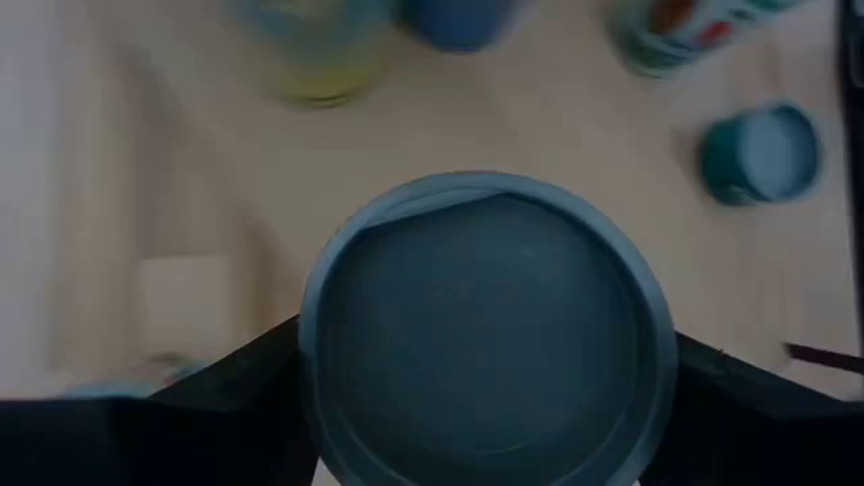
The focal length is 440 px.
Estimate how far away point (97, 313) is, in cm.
20.5
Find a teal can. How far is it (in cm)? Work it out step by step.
Location: (760, 153)
Opposite edges: (749, 110), (770, 201)
Size in pixels = sqrt((770 - 749)^2 + (201 - 110)^2) = 93 px
Actual size ≈ 5.7 cm
Distance = focal length * actual size / size in pixels = 440 * 5.7 / 93 = 27.0 cm
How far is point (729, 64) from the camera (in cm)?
29.8
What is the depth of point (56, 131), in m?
0.204
